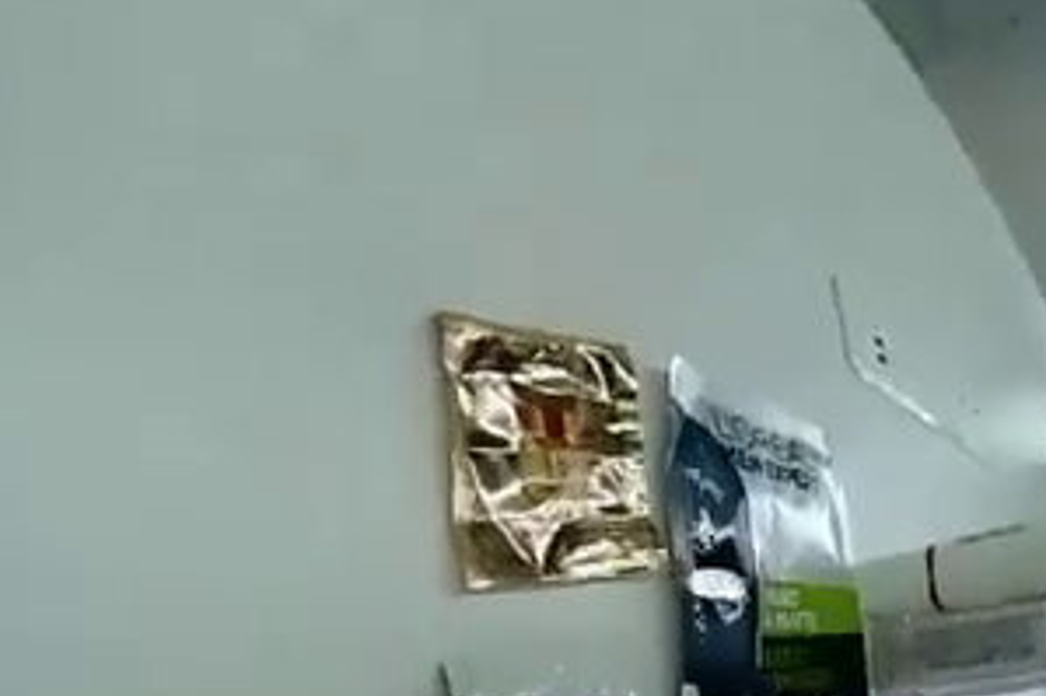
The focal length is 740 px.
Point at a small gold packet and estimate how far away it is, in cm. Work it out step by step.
Location: (543, 407)
Endpoints: (541, 333), (561, 580)
Apparent size = √((561 − 541)² + (580 − 333)²) = 248 px
Physical size ≈ 6.2 cm
Distance = focal length × physical size / apparent size = 740 × 6.2 / 248 = 18.5 cm
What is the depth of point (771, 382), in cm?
27.8
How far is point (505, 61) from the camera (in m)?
0.21
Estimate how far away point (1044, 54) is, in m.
2.05
